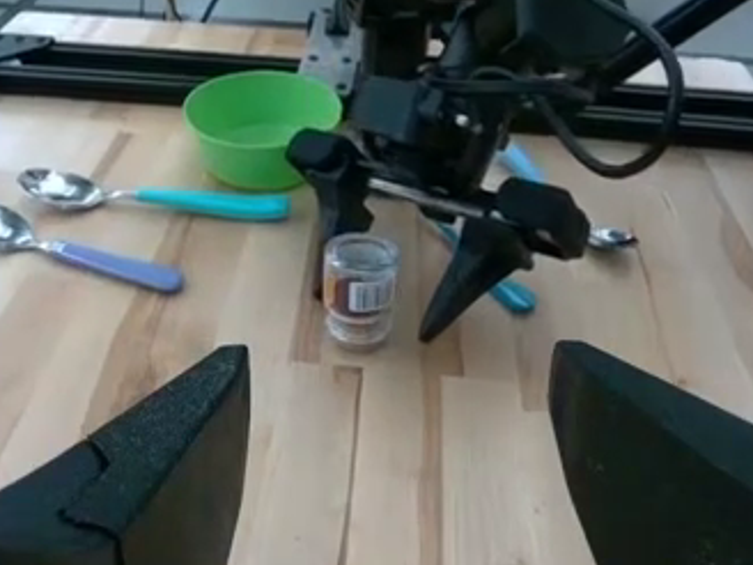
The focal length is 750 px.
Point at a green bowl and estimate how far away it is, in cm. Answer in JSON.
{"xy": [249, 109], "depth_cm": 59.8}
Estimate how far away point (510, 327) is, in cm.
44.9
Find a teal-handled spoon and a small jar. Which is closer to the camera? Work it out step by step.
Teal-handled spoon: at (60, 189), depth ≈ 52.7 cm
Small jar: at (361, 258), depth ≈ 40.8 cm
Compare the depths: 40.8 < 52.7
Closer: small jar
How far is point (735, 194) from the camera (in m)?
0.566
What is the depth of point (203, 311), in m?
0.451
